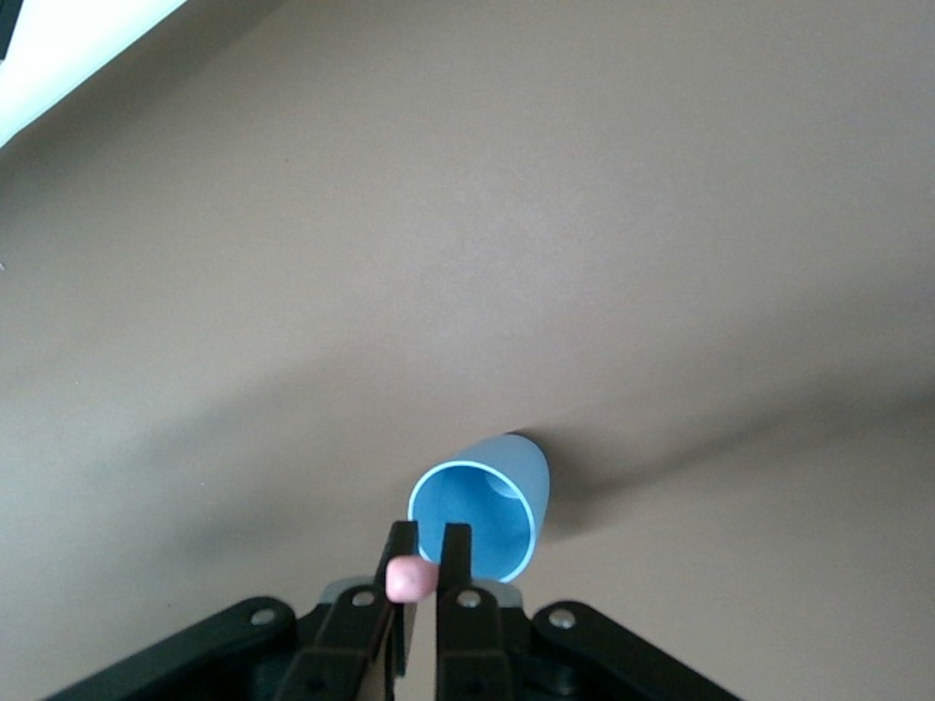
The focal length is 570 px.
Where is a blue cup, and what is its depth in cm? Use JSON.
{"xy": [491, 488], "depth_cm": 41.9}
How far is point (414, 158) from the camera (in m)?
0.43
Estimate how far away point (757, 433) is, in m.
0.38
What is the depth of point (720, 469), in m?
0.39
